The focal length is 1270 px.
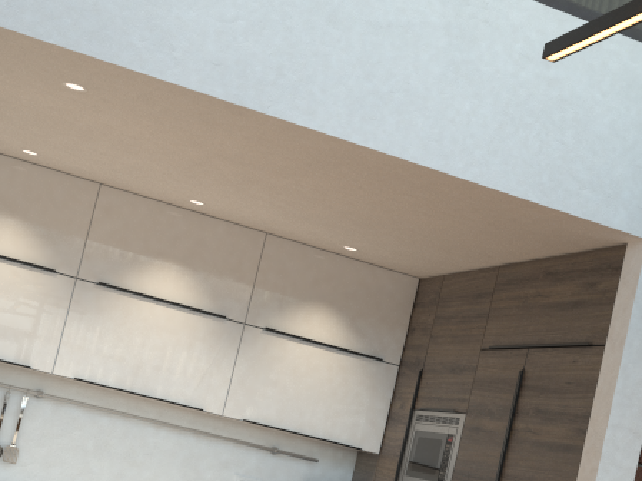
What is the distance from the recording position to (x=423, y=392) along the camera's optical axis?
6.19 metres

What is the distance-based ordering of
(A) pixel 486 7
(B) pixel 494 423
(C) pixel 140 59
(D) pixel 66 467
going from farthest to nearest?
(D) pixel 66 467 → (B) pixel 494 423 → (A) pixel 486 7 → (C) pixel 140 59

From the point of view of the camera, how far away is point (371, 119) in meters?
4.38

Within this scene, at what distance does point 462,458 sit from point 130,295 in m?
1.79

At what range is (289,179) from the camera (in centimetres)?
513

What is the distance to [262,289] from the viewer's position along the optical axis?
637cm

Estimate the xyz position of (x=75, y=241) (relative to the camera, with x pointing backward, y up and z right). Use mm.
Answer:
(-6086, -6, -1176)

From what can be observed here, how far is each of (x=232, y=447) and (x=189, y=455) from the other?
0.23 m

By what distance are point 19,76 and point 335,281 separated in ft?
7.86

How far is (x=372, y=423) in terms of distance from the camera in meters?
6.49

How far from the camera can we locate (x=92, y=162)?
5719mm

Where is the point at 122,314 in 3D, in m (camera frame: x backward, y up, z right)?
(-6.13, -0.36, -0.96)

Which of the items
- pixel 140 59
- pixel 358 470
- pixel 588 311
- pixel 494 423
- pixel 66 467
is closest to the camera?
pixel 140 59

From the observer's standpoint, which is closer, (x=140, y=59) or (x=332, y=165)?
(x=140, y=59)

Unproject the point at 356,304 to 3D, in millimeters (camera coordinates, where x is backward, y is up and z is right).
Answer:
(-6528, -329, 184)

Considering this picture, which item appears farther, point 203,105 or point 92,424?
point 92,424

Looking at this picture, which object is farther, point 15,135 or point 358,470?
point 358,470

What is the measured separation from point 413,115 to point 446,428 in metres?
1.92

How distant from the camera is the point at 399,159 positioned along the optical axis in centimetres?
443

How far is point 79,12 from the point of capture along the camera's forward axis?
4.09 metres

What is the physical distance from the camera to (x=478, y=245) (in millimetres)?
5513

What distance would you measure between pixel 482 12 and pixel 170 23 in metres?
1.13

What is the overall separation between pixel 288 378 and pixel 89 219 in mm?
1259
